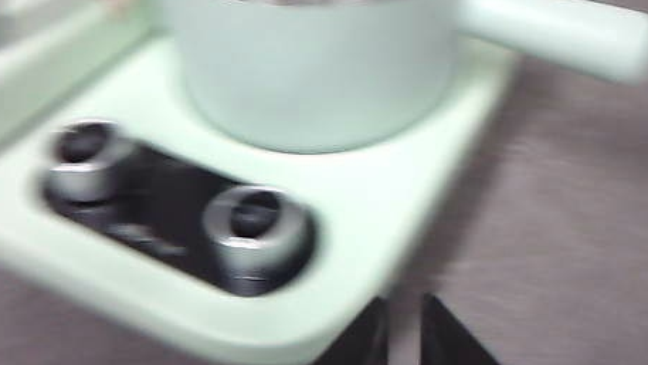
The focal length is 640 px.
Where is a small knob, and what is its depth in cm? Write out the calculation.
Location: (92, 152)
Edges: (87, 202), (96, 120)
Size in pixels = √((96 - 87)² + (202 - 120)²) = 82 px
True size ≈ 3.6 cm
Distance from the camera = focal length · true size / size in pixels = 640 · 3.6 / 82 = 28.1 cm
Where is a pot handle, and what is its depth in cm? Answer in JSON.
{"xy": [609, 41], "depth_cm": 26.6}
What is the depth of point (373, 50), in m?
0.264
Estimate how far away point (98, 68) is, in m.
0.326
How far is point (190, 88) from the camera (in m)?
0.305
